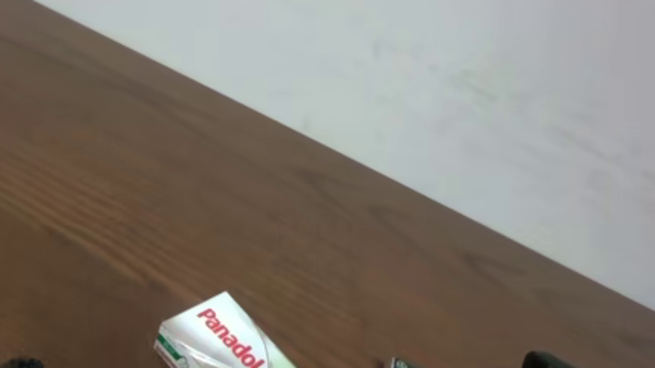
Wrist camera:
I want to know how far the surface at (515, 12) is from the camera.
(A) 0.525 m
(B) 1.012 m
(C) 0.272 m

A

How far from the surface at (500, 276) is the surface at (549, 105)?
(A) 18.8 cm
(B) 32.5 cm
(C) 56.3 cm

A

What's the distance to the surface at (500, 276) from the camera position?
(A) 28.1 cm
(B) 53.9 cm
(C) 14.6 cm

B

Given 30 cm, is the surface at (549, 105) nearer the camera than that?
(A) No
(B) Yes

A

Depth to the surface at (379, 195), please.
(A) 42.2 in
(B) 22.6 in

B

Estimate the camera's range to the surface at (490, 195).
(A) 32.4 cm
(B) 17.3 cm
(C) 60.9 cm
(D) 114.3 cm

C

